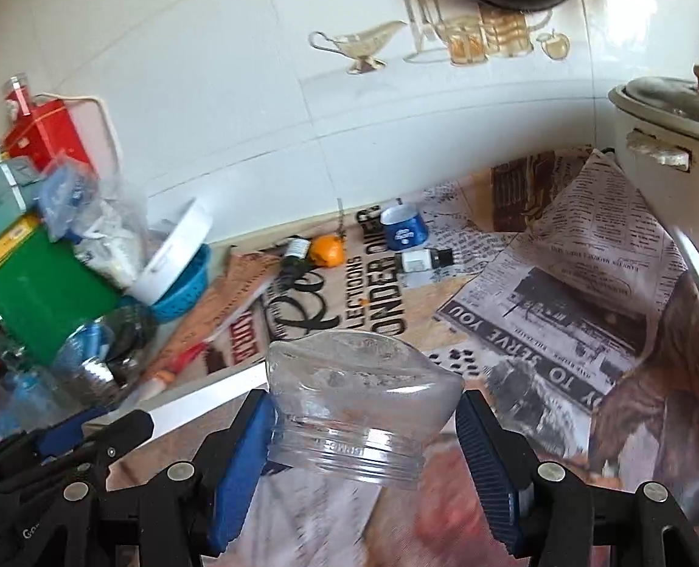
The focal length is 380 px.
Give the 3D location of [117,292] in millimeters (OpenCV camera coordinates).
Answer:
(-401, 9, 554)

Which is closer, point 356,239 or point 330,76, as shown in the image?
point 330,76

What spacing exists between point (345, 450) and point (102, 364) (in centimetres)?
41.8

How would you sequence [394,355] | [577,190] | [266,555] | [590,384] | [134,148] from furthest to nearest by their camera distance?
[134,148], [577,190], [590,384], [266,555], [394,355]

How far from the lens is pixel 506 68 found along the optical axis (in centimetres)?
42.9

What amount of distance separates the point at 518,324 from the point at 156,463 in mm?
421

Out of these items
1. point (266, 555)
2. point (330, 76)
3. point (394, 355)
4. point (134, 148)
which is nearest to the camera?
point (394, 355)

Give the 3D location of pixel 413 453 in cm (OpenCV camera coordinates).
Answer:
(2.2, 5.8, 11.7)

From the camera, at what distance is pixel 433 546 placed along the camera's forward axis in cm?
21.6

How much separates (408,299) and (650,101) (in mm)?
363

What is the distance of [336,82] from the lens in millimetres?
468

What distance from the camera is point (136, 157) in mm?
543

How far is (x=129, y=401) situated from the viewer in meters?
0.395

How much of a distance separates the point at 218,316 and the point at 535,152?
53.5 centimetres

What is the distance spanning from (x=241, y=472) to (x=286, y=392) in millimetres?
45

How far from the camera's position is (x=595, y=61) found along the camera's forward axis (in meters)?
0.389

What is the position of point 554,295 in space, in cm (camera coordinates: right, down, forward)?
(22.8, 1.0, 37.1)

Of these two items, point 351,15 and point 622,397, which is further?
point 351,15

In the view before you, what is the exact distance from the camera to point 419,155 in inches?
20.68

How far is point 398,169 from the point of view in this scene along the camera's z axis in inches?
21.34

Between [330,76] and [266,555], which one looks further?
[330,76]

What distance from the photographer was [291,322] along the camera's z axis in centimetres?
46.6

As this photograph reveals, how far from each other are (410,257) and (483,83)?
275mm
